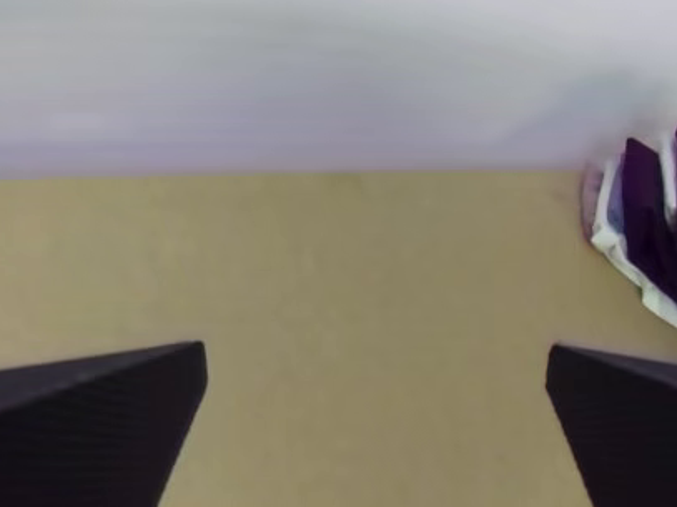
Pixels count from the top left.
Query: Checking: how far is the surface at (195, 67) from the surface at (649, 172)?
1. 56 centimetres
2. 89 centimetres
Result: 1.
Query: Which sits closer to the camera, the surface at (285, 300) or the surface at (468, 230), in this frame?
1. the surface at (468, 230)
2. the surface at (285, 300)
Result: 2.
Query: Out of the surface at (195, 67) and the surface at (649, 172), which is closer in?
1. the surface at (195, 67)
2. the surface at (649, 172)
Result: 1.
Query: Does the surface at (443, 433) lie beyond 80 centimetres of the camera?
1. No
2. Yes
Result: 1.
